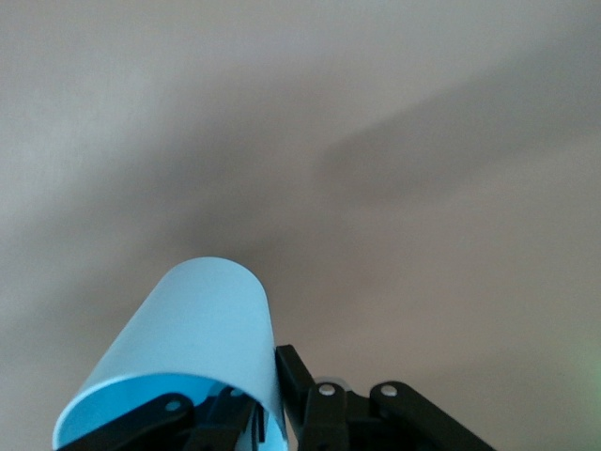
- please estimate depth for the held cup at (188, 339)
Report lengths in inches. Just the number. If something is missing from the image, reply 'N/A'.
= 4.6
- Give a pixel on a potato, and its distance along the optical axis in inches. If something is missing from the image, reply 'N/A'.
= N/A
